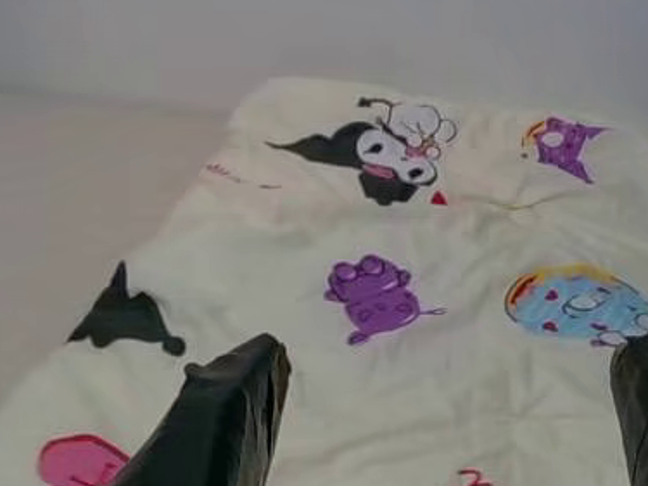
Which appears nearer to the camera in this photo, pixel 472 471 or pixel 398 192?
pixel 472 471

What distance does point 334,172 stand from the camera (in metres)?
0.836

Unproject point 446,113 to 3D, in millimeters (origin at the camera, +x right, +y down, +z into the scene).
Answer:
(167, -174, 946)

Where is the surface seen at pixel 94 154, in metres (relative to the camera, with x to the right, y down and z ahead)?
(-0.312, -0.119, 0.993)

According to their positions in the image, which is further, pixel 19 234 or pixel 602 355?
pixel 19 234

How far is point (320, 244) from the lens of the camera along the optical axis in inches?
28.10

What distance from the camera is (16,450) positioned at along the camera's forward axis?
477 millimetres

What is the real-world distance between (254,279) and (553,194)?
1.277 feet

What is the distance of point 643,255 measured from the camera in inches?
28.81

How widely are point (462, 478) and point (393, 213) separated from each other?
35.1cm

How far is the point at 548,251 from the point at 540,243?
0.017 metres

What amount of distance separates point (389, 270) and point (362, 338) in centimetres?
10.2

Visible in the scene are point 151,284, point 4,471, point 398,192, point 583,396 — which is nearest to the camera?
point 4,471

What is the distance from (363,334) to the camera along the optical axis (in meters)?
0.613

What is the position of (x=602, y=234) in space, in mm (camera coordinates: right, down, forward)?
(310, -9, 759)

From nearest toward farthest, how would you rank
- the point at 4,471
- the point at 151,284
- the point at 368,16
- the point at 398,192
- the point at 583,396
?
the point at 4,471 < the point at 583,396 < the point at 151,284 < the point at 398,192 < the point at 368,16

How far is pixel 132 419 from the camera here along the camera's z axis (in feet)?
1.691

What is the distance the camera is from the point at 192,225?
0.731 m

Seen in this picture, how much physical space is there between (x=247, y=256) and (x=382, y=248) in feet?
0.450

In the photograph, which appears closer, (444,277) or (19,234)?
(444,277)

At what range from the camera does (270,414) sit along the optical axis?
3.93 inches

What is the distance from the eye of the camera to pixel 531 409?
21.26 inches

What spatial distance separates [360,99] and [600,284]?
16.84 inches
